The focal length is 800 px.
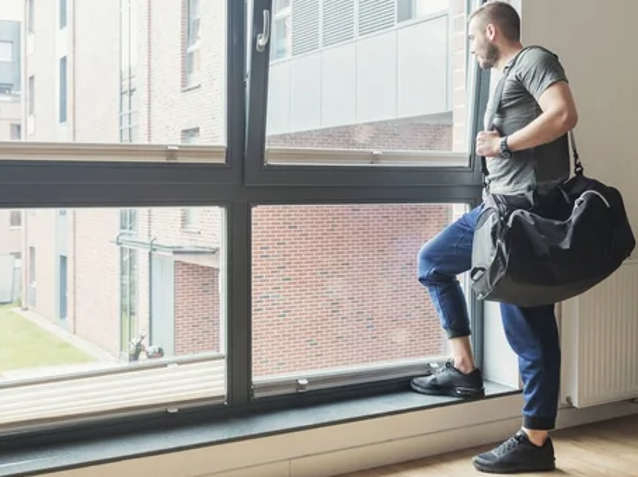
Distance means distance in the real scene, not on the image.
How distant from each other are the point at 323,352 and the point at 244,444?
0.63 meters

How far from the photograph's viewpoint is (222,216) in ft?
9.72

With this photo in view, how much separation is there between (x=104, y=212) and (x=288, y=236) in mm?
741

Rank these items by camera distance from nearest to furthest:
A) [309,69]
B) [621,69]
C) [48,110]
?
[48,110]
[309,69]
[621,69]

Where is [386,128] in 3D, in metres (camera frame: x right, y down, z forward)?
(0.28, -0.45, 3.31)

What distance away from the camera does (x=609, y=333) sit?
3519 millimetres

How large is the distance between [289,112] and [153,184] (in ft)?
2.01

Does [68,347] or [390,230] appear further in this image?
[390,230]

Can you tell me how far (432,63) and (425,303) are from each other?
41.0 inches

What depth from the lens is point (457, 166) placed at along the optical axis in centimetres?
349

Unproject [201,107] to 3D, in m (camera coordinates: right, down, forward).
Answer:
(-0.43, -0.47, 2.88)

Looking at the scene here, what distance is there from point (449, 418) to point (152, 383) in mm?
1187

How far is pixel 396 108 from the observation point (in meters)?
3.33

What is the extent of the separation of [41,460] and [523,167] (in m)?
1.88

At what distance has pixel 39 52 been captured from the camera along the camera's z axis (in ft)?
8.39

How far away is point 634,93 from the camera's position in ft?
12.4

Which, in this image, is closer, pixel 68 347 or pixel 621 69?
pixel 68 347

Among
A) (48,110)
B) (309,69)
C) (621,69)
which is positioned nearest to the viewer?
(48,110)

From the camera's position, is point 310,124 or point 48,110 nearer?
point 48,110

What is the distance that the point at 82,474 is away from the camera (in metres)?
2.45

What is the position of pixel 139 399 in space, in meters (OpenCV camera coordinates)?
(-0.63, 0.56, 2.81)

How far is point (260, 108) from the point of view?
2.91 meters

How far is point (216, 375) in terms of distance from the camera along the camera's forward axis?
300cm
